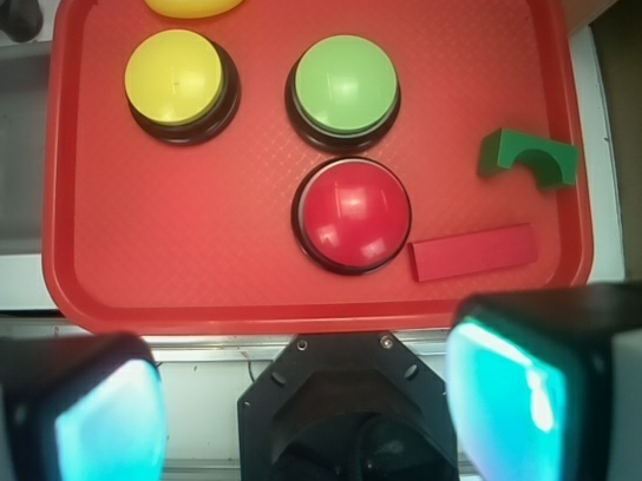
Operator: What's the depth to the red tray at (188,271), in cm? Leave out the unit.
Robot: 28.9
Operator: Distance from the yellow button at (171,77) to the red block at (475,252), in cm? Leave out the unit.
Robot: 25.1
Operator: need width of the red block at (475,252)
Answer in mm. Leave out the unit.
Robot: 30
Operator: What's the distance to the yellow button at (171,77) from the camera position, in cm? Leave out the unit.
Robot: 26.7
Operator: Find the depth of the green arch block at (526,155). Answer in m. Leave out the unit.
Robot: 0.284
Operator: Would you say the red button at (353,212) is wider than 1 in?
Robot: yes
